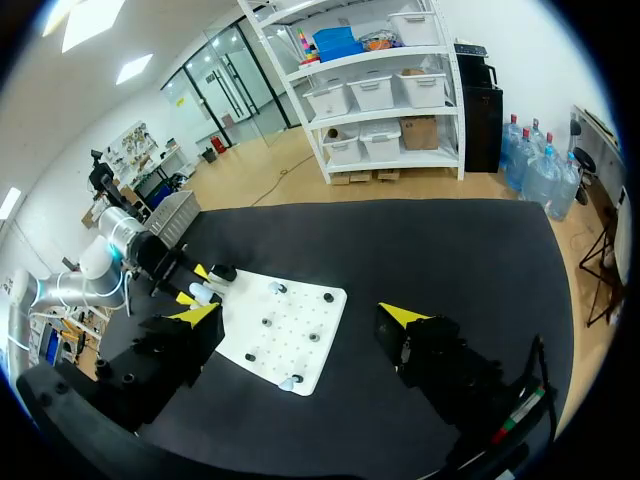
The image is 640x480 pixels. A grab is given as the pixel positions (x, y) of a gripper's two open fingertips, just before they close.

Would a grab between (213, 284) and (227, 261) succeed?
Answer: No

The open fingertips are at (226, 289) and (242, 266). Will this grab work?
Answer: Yes

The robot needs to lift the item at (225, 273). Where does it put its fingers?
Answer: [[225, 289], [240, 265]]

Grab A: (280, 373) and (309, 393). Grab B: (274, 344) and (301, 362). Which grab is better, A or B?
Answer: A

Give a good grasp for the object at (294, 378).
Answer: [[282, 375], [306, 390]]

